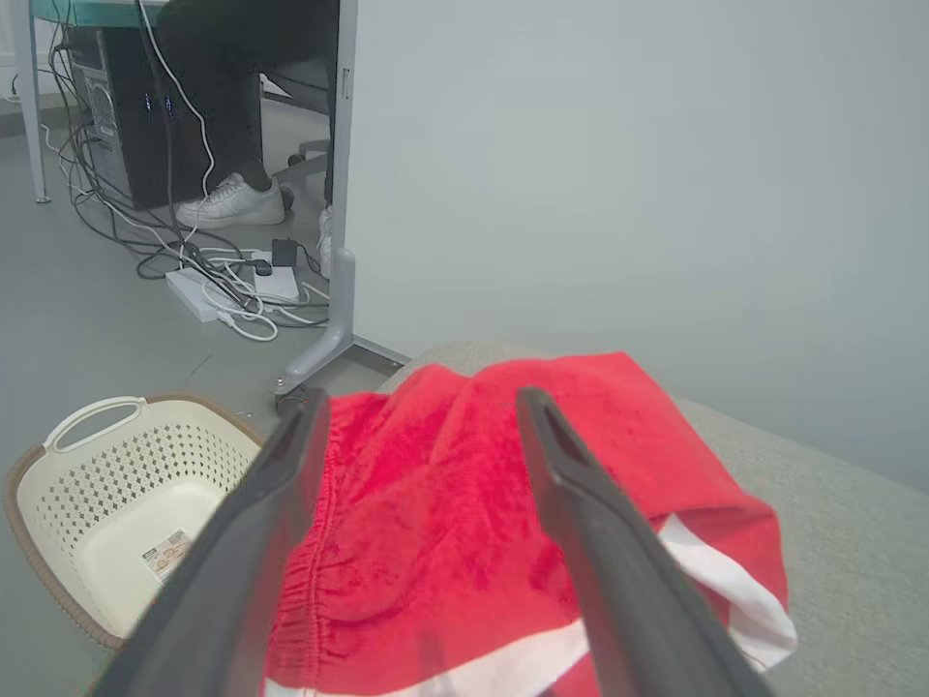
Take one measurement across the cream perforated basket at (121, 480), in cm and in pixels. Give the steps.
Physical span ≈ 26.0 cm
Edge pixels: (45, 586), (183, 395)
Span in pixels = √((183 - 45)² + (586 - 395)²) = 236 px
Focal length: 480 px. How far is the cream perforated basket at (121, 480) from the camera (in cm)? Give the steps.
Distance = focal length × physical span / span in pixels = 480 × 26.0 / 236 = 52.9 cm
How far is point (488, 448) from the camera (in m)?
0.188
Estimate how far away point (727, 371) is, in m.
0.626
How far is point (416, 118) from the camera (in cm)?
64.6
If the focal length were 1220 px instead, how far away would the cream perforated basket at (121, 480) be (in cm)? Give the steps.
Distance = focal length × physical span / span in pixels = 1220 × 26.0 / 236 = 134.4 cm
